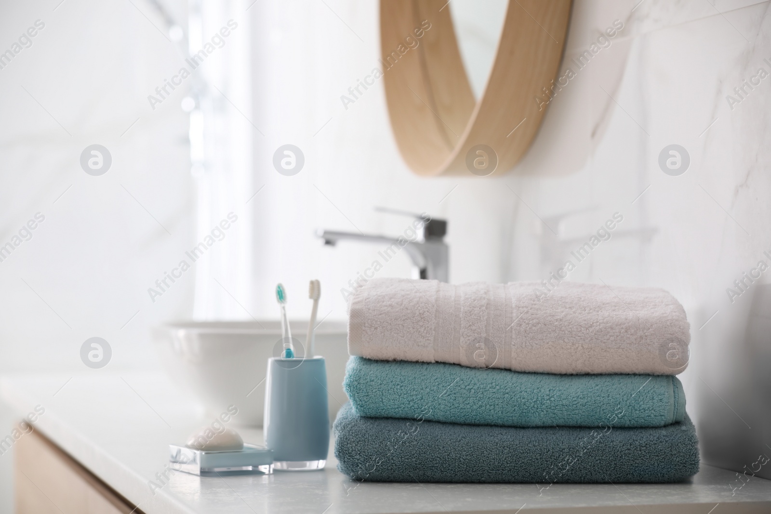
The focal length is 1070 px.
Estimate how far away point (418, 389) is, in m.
0.963
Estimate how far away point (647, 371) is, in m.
0.967
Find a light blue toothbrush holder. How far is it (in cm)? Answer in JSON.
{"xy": [297, 413], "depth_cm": 105.3}
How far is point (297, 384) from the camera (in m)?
1.062
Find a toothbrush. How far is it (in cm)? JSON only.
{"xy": [314, 311], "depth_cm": 111.4}
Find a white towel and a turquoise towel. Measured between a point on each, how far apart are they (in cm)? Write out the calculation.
White towel: at (521, 327), depth ≈ 96.8 cm
Turquoise towel: at (510, 452), depth ≈ 96.0 cm
Difference in the image plane ≈ 11.2 cm
Depth difference = 96.8 - 96.0 = 0.8 cm
Straight-line distance = √(difference in the image plane² + depth difference²) = √(11.2² + 0.8²) = 11.2 cm
